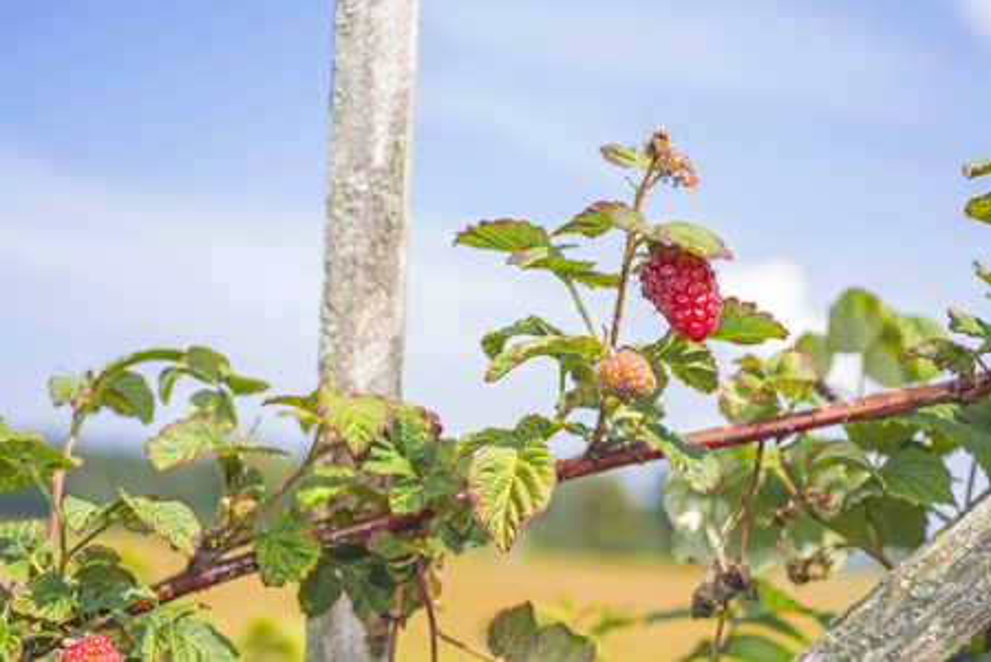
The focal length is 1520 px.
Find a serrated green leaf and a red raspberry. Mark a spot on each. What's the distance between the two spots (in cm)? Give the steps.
Serrated green leaf: at (541, 349), depth ≈ 38.0 cm
Red raspberry: at (683, 290), depth ≈ 36.9 cm
Difference across the image ≈ 3.7 cm
Depth difference = 38.0 − 36.9 = 1.1 cm
Distance = √(difference across the image² + depth difference²) = √(3.7² + 1.1²) = 3.9 cm
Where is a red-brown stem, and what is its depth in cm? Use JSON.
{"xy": [608, 462], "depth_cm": 41.6}
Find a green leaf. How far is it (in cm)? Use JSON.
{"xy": [674, 235], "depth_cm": 35.8}
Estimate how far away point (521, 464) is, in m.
0.377
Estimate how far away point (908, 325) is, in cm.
54.5
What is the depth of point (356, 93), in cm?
48.0
